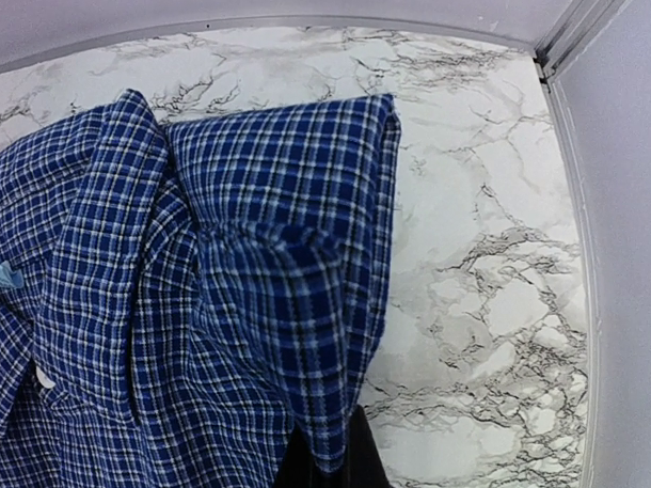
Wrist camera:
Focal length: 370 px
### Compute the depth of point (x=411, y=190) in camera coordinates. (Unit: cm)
I'd estimate 27.1cm.

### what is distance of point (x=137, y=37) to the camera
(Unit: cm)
It's 29.8cm away.

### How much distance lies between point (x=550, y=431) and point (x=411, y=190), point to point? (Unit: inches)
Roughly 9.0in in a straight line.

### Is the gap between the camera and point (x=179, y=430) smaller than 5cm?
No.

